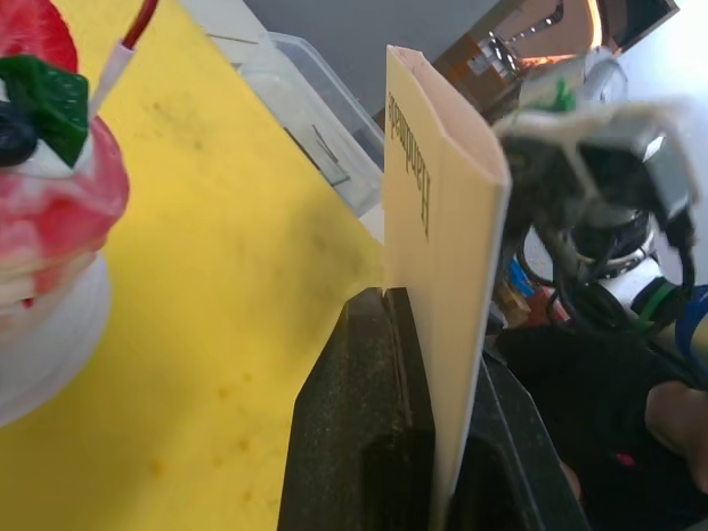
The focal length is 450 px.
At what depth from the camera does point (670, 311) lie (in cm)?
34.9

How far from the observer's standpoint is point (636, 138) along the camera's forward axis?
0.187 meters

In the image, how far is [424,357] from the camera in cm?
6.5

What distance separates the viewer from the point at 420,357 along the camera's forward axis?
65mm

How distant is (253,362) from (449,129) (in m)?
0.197

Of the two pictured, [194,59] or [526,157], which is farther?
[194,59]

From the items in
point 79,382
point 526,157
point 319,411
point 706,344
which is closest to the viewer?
point 319,411

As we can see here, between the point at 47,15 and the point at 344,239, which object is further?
the point at 344,239

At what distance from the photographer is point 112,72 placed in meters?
0.119

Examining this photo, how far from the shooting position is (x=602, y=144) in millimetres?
203

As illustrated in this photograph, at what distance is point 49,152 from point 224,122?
0.277m

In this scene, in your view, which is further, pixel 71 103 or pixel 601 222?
pixel 601 222

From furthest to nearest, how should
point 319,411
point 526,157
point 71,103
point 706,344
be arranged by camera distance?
1. point 706,344
2. point 526,157
3. point 71,103
4. point 319,411

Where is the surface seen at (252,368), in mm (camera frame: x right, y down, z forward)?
(-53, 53, 231)

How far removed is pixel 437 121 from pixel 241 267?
219mm

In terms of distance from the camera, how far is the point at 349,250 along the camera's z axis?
389 mm

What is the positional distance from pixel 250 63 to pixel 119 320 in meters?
0.380

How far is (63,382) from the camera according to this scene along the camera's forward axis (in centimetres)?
14.6

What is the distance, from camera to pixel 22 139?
0.281 feet

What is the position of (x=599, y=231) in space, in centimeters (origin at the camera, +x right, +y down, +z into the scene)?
(15.3, -2.1, 28.0)

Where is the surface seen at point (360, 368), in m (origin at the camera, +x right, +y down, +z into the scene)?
(0.001, 0.015, 0.064)

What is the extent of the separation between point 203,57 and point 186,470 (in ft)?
1.160

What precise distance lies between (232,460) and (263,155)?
252mm
